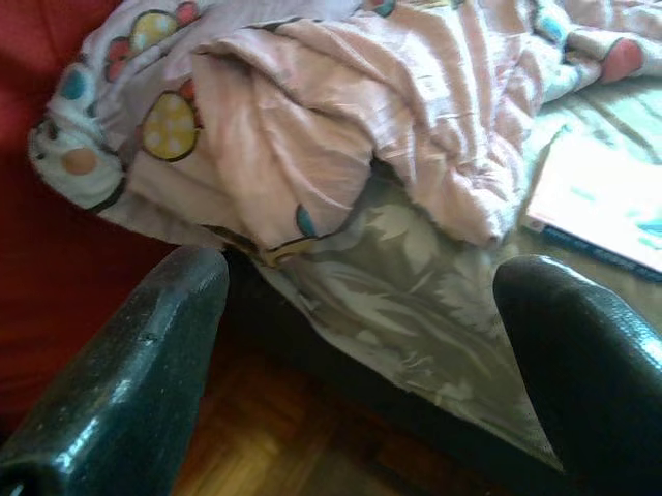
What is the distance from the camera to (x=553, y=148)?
0.41 m

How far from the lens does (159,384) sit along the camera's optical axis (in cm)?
6.2

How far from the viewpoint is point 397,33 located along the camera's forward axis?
42.9cm

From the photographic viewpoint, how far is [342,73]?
1.202 ft

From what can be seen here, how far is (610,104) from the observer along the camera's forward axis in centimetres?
49.9

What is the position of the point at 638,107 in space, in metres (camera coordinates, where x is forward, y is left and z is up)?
(0.499, -0.365, 0.170)

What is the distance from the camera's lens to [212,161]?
382 mm

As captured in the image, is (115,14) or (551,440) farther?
(115,14)

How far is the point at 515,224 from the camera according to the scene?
0.36 meters

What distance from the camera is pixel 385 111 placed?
13.97 inches

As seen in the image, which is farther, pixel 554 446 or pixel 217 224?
pixel 217 224

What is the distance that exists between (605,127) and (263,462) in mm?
629

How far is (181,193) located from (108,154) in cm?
8.3

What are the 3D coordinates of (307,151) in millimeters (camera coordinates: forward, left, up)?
(350, 23, 81)

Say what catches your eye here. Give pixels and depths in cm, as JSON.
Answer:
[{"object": "hanging blanket", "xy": [342, 115], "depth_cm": 35.0}, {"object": "book", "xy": [600, 203], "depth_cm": 37.4}]

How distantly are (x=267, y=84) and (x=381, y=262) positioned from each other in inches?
7.55

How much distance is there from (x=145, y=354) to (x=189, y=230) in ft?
1.33

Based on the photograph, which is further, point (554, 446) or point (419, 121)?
point (419, 121)
